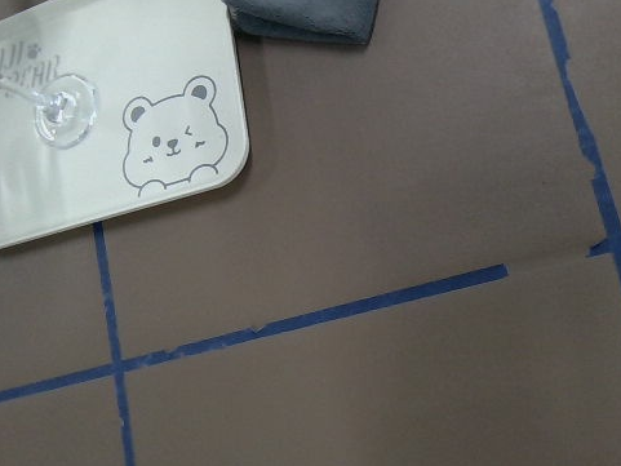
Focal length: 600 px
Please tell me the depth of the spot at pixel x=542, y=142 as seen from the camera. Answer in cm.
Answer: Its depth is about 40.6 cm.
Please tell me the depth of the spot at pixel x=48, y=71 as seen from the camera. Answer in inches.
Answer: About 23.0 in.
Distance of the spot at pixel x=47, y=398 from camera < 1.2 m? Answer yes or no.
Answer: yes
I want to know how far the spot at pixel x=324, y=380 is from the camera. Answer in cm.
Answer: Approximately 43.5 cm.
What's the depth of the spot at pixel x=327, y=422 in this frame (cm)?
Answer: The spot at pixel x=327, y=422 sits about 42.9 cm away.
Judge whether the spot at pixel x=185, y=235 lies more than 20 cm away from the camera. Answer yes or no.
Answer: yes
